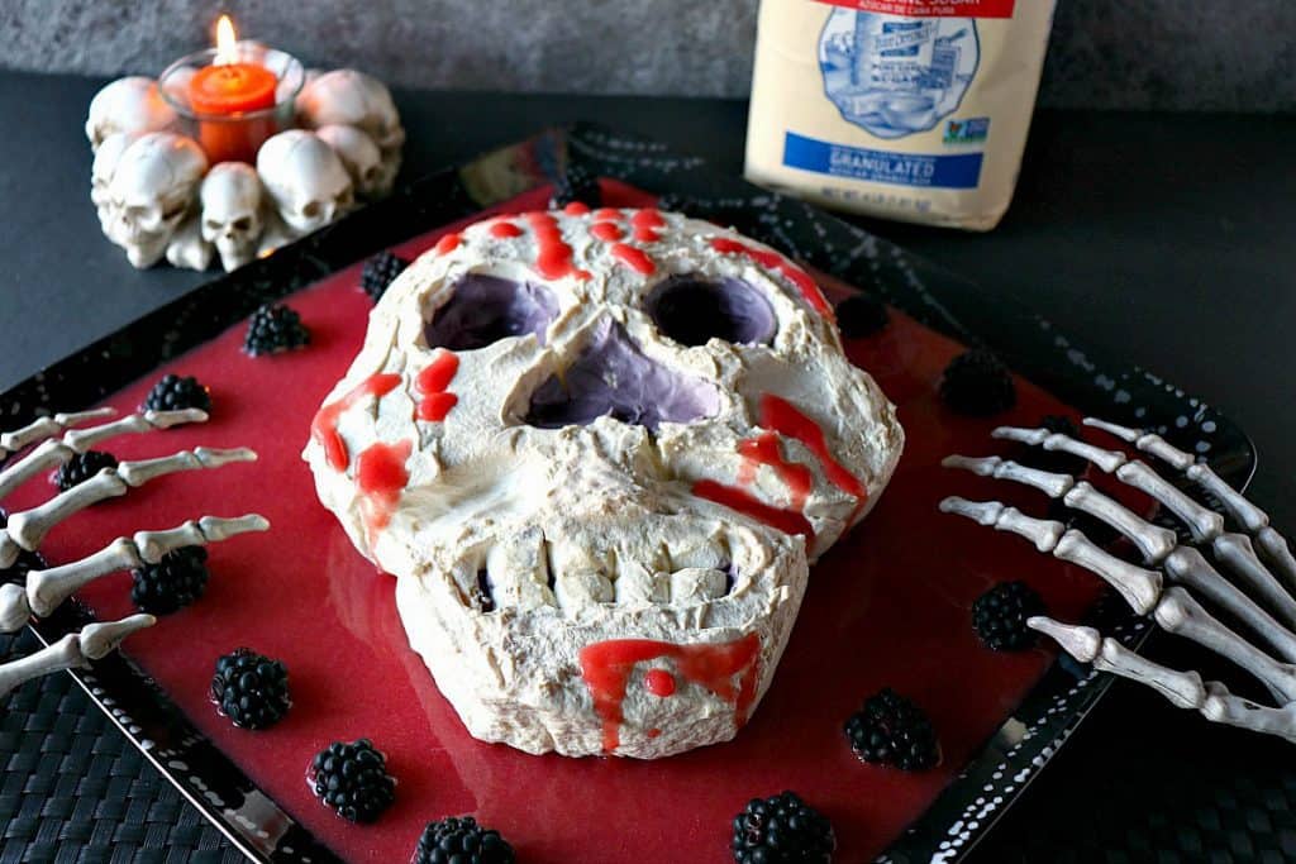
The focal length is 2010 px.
Q: Can you tell me whether the skeleton finger bone at [128, 557] or the glass votive holder at [233, 122] is closer to the camera? Answer in a sentence.
A: Between the skeleton finger bone at [128, 557] and the glass votive holder at [233, 122], the one that comes first in depth is the skeleton finger bone.
Q: How far away from the viewer does the orange candle at [232, 101] sit? In millimetres, please. A rough figure will do. Answer in a sentence.
A: The orange candle at [232, 101] lies at roughly 742 millimetres from the camera.
Q: Range to the surface at [820, 715]? In millimetres, please. A rough figure will do. Answer in a sentence.
A: From the lens, the surface at [820, 715] is about 592 millimetres away.
Q: the depth at the surface at [778, 425]? In millimetres, please. A rough figure will do. Answer in a sentence.
A: From the viewpoint of this photo, the surface at [778, 425] is 610 millimetres away.
